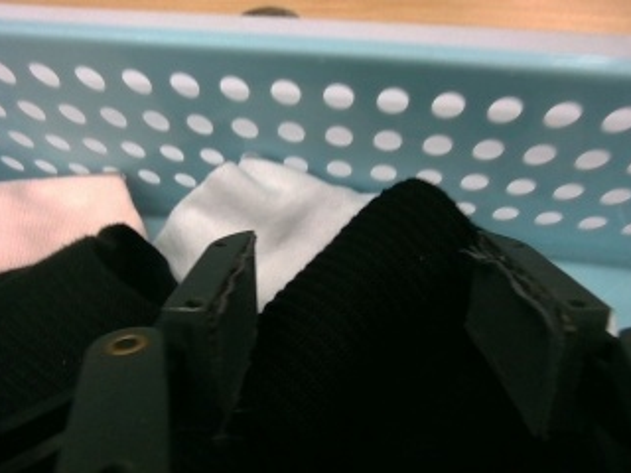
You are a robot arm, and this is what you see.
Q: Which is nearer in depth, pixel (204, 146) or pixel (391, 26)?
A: pixel (204, 146)
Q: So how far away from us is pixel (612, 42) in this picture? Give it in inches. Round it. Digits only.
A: 9
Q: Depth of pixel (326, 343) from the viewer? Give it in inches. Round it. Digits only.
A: 3
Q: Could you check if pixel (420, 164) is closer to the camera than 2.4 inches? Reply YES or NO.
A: NO
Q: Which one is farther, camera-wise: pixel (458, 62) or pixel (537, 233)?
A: pixel (537, 233)
